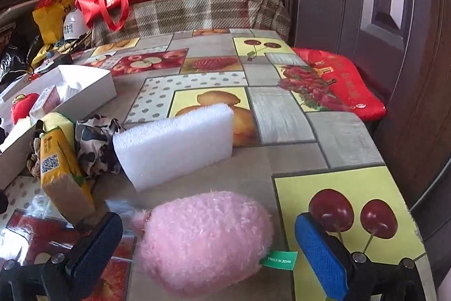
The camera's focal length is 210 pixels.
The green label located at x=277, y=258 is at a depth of 3.6 inches.
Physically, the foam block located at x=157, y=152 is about 3.4 inches in length.
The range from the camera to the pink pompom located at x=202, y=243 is 3.4 inches.
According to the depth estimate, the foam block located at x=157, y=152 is 5.6 inches from the camera.
